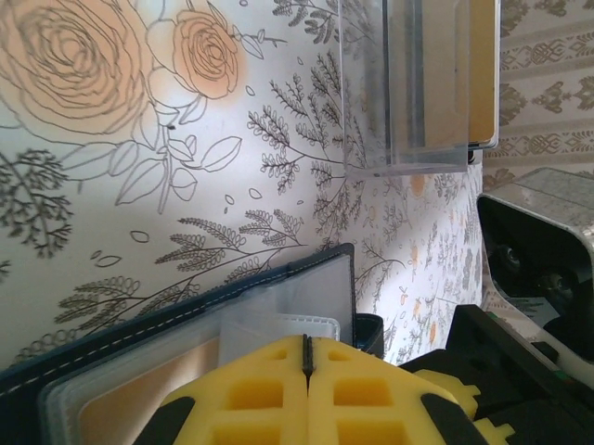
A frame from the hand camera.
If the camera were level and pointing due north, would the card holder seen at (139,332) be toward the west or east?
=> west
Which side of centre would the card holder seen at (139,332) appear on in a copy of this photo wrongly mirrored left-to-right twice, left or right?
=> left
